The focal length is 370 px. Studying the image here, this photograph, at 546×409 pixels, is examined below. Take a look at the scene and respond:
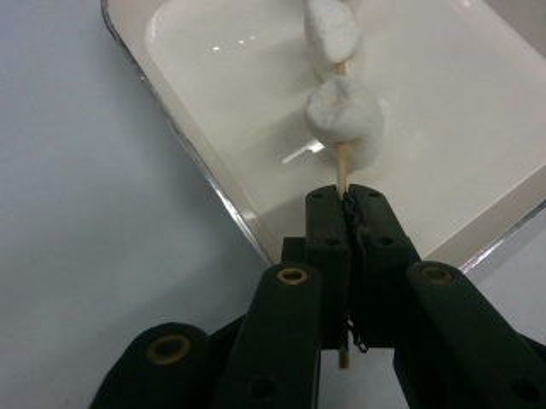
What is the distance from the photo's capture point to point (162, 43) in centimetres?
14.0

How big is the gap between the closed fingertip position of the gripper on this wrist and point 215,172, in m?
0.042

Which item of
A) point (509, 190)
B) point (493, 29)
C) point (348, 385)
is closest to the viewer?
point (348, 385)

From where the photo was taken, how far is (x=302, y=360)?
1.98 inches

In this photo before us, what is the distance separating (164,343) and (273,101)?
0.313ft

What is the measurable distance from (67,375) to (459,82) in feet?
0.528

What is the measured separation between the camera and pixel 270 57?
14.0 cm

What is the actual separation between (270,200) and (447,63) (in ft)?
0.298

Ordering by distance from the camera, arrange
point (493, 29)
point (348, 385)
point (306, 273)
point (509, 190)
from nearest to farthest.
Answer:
point (306, 273) < point (348, 385) < point (509, 190) < point (493, 29)

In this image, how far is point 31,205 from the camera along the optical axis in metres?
0.120

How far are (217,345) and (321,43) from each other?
8.7 centimetres

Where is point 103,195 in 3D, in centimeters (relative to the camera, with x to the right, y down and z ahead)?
(-5.3, -0.3, 12.1)

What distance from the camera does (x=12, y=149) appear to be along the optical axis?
12.7 cm

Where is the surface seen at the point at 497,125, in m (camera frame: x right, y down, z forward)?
(0.084, -0.030, 0.130)

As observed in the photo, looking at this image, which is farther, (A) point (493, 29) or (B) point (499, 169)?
(A) point (493, 29)

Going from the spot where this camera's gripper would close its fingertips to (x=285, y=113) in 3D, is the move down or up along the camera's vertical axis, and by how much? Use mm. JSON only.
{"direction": "up", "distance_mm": 39}

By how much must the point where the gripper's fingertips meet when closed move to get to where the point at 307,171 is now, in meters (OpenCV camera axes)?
(-0.009, -0.018, 0.012)

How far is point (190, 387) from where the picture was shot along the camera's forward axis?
0.168 feet

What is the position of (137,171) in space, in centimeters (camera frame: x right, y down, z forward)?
(-4.4, -1.1, 12.5)

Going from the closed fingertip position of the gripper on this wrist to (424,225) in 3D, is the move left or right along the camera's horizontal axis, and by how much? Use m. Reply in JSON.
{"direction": "right", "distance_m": 0.029}

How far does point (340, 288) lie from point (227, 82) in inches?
3.59

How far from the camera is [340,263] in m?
0.074

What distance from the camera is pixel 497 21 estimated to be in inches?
5.75

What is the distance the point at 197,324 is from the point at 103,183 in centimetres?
5.5

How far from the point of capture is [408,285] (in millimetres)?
66

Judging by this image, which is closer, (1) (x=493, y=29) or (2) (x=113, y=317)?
(2) (x=113, y=317)
